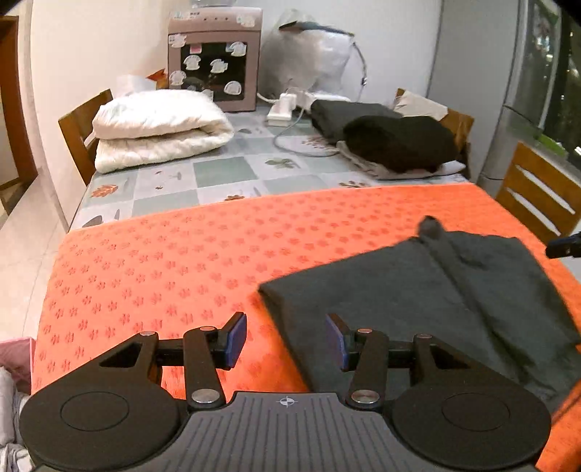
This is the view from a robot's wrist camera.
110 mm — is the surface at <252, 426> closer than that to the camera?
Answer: Yes.
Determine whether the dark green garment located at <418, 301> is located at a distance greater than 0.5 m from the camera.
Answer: No.
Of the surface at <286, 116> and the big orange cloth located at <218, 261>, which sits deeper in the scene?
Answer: surface at <286, 116>
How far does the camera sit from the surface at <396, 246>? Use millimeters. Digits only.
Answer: 258
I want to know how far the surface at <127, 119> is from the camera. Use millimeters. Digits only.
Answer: 356
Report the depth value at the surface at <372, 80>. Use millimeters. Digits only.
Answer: 1057
